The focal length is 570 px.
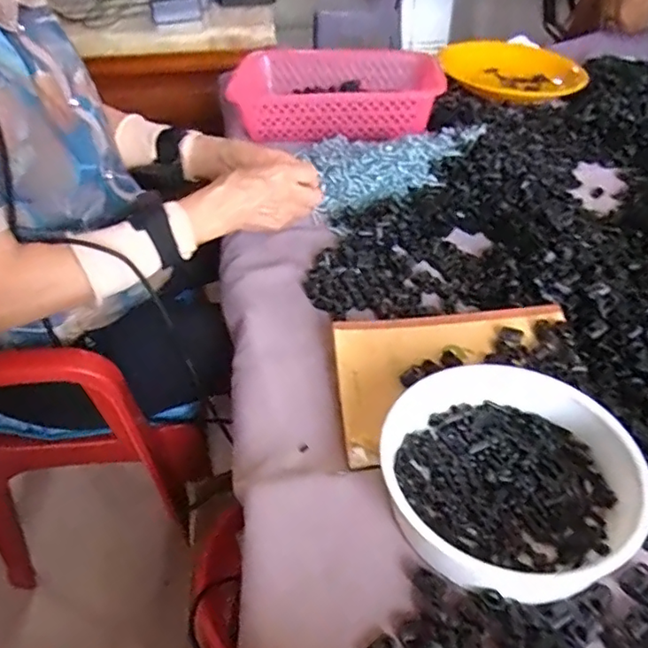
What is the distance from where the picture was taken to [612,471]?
15.61 inches

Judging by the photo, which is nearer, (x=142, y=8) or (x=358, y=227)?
(x=358, y=227)

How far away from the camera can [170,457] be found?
0.702m

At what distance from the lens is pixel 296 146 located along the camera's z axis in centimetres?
83.2

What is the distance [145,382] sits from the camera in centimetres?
66.8

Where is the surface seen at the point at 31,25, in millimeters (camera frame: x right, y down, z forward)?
(-281, -287, 548)

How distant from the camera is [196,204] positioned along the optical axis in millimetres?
574

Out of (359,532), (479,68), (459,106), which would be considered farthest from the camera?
(479,68)

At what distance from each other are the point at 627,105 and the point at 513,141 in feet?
0.775

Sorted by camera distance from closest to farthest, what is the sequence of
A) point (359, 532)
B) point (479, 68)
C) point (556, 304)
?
point (359, 532), point (556, 304), point (479, 68)

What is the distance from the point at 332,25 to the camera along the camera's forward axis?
2.015 m

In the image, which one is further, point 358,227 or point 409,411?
point 358,227

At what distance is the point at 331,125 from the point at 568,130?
1.127ft

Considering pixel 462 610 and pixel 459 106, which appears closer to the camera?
pixel 462 610

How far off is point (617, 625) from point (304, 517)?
0.194 meters

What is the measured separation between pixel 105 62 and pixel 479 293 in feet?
4.126

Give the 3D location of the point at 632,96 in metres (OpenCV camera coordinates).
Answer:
(0.469, -0.346, 0.866)

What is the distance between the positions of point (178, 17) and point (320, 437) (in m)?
1.428

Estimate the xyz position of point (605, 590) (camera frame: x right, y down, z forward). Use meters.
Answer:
(0.168, 0.159, 0.341)

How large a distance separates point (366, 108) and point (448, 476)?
0.556 m

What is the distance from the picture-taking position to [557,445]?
41.4cm

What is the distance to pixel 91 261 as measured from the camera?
51.3 centimetres

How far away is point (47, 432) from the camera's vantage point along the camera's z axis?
27.59 inches
